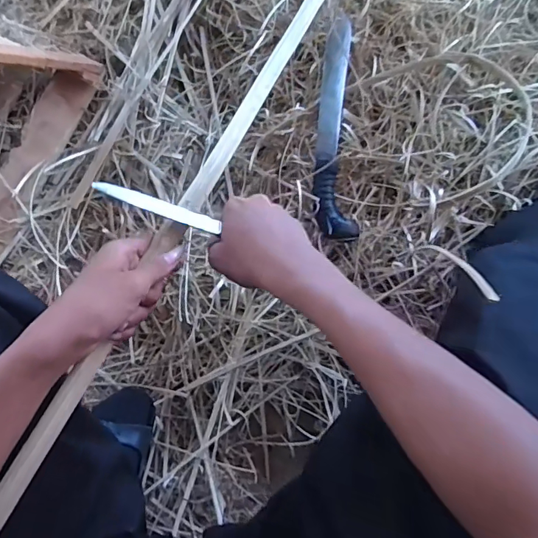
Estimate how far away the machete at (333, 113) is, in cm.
70.2
